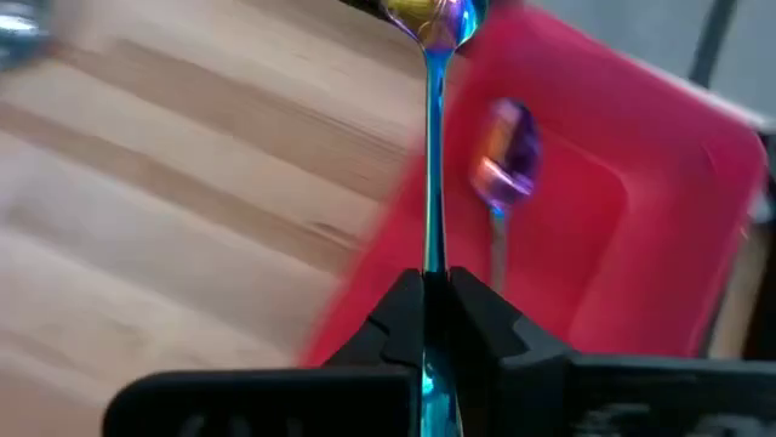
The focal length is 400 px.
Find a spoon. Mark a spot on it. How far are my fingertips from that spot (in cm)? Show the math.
Where the fingertips would meet: at (433, 286), depth ≈ 10.9 cm
Spoon: at (507, 163), depth ≈ 19.7 cm
Ahead = object depth - fingertip depth = 19.7 - 10.9 = 8.8 cm
Right of the fingertips ≈ 4.6 cm
Down from the fingertips ≈ -4.7 cm
Straight-line distance = √(ahead² + right² + down²) = √(8.8² + 4.6² + (-4.7)²) = 11.0 cm
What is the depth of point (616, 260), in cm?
21.3
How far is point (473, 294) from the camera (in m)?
0.09
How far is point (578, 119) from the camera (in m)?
0.21
